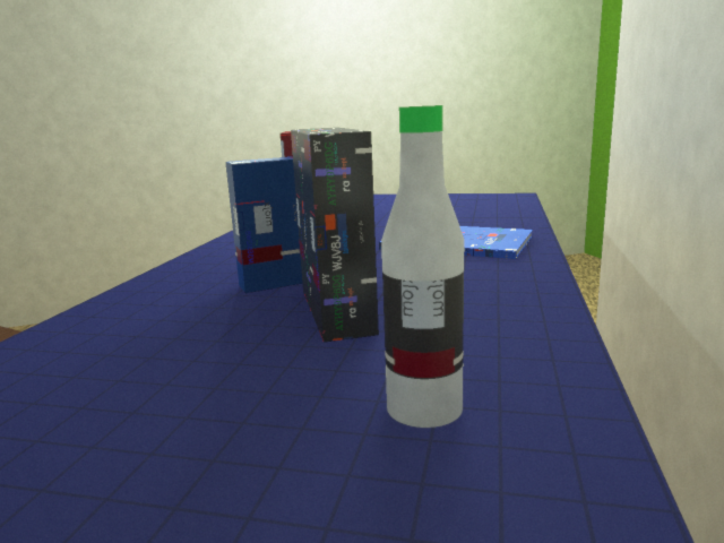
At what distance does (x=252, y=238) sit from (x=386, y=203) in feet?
2.343

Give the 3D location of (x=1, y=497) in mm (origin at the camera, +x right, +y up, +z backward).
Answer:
(-233, -146, -358)

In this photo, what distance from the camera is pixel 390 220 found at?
0.393 meters

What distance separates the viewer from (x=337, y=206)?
0.538 metres

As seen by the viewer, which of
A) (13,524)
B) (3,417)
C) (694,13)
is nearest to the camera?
(13,524)

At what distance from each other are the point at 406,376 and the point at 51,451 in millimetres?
266

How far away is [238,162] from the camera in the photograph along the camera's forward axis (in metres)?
0.707

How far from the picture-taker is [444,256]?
379 millimetres

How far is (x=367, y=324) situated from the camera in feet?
1.899

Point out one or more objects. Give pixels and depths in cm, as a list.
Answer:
- bottle (423, 282): 38.2 cm
- box (265, 223): 73.0 cm

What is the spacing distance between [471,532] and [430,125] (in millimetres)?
251

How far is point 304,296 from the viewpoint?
28.26 inches

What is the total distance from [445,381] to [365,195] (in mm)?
214

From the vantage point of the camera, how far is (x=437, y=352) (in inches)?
15.64

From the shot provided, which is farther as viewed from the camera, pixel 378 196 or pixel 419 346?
pixel 378 196

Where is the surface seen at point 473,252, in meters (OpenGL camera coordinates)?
(0.177, 0.030, -0.874)

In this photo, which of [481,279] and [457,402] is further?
[481,279]

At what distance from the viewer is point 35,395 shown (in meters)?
0.490
